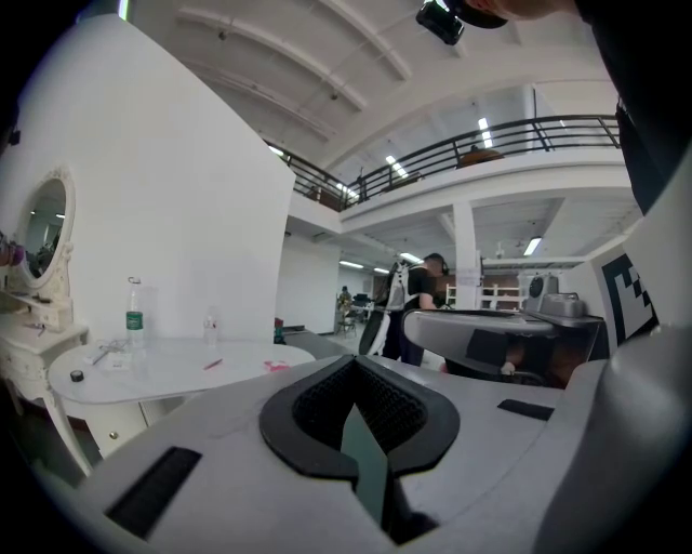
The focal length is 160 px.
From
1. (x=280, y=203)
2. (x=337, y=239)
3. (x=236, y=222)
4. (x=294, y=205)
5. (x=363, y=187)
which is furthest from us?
(x=337, y=239)

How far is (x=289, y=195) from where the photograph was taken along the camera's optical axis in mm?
1136

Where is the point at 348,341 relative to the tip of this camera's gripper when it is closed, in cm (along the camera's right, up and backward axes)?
(-4.7, -160.6, -387.4)

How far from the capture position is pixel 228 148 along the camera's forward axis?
2.511 feet

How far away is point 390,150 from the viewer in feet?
14.835

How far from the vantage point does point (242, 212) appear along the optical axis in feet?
2.942

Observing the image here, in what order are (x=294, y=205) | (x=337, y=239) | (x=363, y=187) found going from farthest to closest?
(x=337, y=239)
(x=363, y=187)
(x=294, y=205)

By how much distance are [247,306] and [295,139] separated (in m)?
5.979

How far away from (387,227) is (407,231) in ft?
2.792

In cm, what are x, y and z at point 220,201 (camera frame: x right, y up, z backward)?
(-79.4, 45.6, -78.9)

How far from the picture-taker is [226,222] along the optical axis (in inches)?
32.72

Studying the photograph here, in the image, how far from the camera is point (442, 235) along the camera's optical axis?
341.0cm

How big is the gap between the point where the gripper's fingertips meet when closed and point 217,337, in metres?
1.103

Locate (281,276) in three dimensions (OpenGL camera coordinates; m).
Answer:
(-1.684, -0.004, -3.830)

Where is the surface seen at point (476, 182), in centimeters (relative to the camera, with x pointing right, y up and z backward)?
(159.6, 119.4, -159.2)

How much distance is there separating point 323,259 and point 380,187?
242.4cm

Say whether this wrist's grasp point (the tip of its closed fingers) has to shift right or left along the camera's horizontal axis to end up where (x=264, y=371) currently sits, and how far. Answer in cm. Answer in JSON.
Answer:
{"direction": "left", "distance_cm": 36.2}

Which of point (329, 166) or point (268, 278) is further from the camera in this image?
point (329, 166)

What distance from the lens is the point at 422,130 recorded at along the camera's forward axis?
352.4cm

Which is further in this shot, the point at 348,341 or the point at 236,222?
the point at 348,341

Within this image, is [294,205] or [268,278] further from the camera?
[294,205]

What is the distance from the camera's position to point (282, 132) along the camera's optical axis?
402.9 cm

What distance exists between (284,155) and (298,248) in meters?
2.205

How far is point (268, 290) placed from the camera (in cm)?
104.4

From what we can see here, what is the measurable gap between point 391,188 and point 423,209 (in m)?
0.975

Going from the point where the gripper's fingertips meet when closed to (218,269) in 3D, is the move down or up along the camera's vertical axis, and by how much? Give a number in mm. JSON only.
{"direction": "up", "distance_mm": 91}

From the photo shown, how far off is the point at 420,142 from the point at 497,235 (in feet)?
11.832
